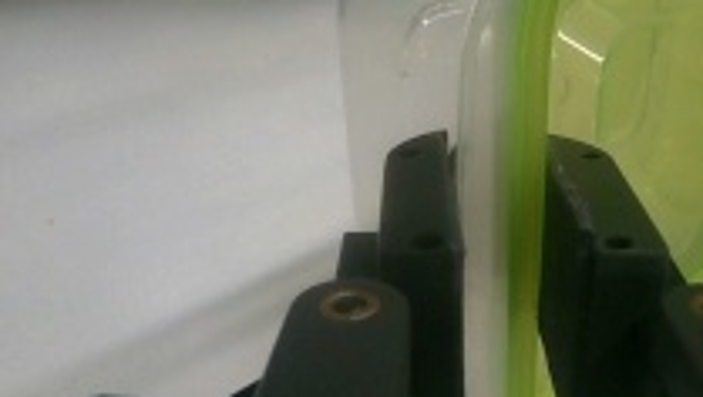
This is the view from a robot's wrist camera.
d_depth(the spot at (129, 112), the spot at (590, 361)) - 0.127 metres
the spot at (486, 92) distance from lens - 0.094 metres
which nearer the spot at (260, 317) or the spot at (422, 328) - the spot at (422, 328)
farther target (the spot at (233, 280), the spot at (401, 193)) - the spot at (233, 280)
distance the spot at (422, 328) to the spot at (590, 361) - 0.020 metres
